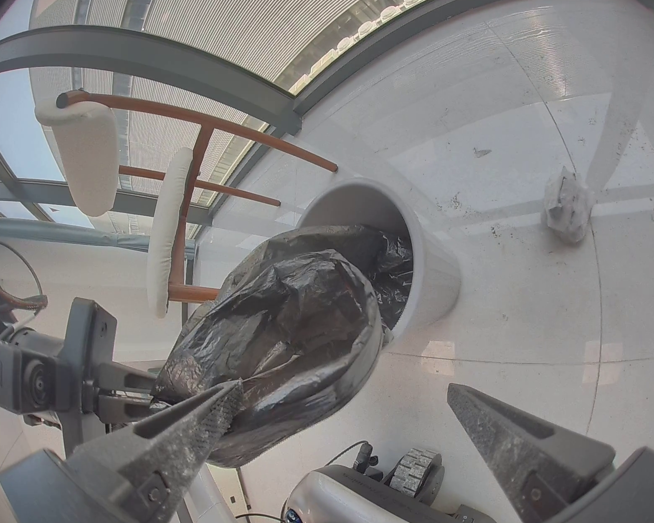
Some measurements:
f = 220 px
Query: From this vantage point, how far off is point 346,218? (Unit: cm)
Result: 31.7 cm from the camera.
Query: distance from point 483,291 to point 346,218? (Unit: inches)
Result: Around 10.8 in, point to point.
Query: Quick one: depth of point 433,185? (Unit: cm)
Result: Looks like 41.1 cm.
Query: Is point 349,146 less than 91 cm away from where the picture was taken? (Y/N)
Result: Y
